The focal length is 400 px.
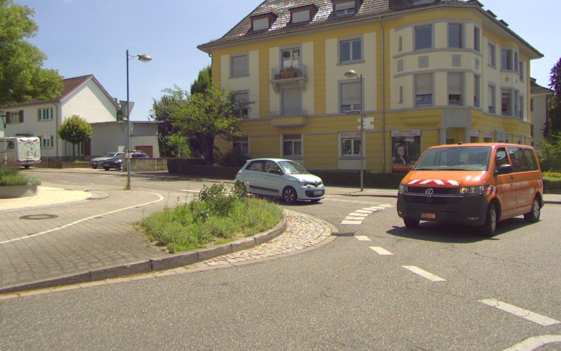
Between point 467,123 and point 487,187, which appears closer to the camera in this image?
point 487,187

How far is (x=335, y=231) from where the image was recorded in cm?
920

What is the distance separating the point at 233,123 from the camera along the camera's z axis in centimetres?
2839

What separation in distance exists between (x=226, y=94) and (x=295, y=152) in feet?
25.0

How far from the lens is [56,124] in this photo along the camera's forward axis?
42.0m

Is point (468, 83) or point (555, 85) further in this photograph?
point (555, 85)

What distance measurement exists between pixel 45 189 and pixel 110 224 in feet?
26.5

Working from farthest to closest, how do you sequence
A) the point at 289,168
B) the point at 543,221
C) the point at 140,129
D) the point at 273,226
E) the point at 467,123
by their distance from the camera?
the point at 140,129, the point at 467,123, the point at 289,168, the point at 543,221, the point at 273,226

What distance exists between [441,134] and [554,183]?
20.9 ft

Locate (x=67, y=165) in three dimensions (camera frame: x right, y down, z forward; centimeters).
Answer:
(-1904, -87, 3445)

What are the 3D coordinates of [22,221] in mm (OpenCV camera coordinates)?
(-5010, 868, 7424)

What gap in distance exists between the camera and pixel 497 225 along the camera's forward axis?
384 inches

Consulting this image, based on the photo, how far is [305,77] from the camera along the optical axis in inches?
1206

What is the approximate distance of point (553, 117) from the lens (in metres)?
49.1

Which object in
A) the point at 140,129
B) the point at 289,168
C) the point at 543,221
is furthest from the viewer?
the point at 140,129

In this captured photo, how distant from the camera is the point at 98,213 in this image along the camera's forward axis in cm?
884

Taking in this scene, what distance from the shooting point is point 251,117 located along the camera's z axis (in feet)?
107

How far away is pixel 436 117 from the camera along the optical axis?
27.0 meters

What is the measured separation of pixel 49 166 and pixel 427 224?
107 feet

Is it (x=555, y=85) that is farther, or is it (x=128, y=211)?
(x=555, y=85)

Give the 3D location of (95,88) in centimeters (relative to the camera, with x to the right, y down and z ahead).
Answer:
(-2219, -1000, 4613)

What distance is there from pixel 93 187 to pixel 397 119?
67.1 feet

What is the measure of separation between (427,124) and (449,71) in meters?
3.50
